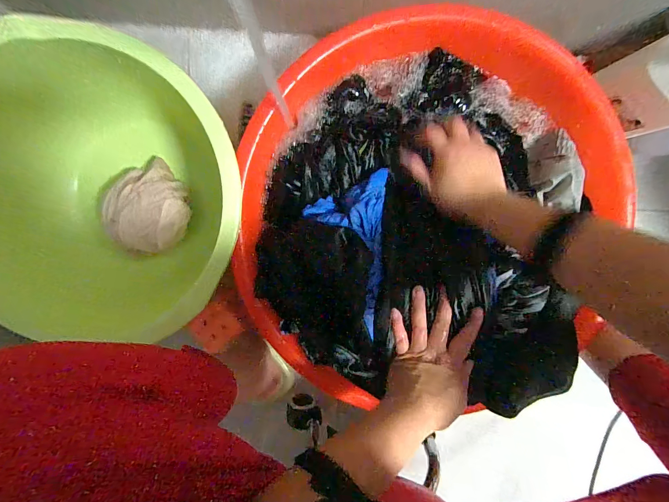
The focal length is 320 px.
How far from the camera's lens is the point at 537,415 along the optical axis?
623mm

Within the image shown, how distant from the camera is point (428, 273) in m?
0.40

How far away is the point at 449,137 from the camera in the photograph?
394mm

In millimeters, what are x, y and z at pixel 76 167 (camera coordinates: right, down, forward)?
(-401, -130, 504)

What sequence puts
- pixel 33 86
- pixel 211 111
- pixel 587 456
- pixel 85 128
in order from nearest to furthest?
pixel 211 111 → pixel 33 86 → pixel 85 128 → pixel 587 456

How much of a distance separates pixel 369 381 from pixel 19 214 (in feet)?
1.70

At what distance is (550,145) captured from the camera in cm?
43.2

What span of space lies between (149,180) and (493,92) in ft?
1.69

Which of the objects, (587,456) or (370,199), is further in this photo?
(587,456)

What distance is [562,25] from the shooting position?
0.54 meters

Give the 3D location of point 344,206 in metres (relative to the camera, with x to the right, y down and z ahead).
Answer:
(0.013, -0.058, 0.420)

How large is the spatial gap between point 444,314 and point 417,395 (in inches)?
4.02

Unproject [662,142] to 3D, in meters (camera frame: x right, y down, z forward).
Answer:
(0.505, -0.168, 0.497)

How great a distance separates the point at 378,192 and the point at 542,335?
285mm

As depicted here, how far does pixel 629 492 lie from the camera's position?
0.956 feet

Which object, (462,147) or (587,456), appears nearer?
(462,147)

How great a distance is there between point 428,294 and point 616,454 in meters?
0.42

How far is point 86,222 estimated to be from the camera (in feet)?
1.79

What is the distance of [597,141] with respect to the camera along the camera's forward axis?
0.42 metres

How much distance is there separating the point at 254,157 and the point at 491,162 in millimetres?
299

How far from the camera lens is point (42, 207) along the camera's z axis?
0.47 m

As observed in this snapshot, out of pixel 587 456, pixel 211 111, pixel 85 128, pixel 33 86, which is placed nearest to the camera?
pixel 211 111
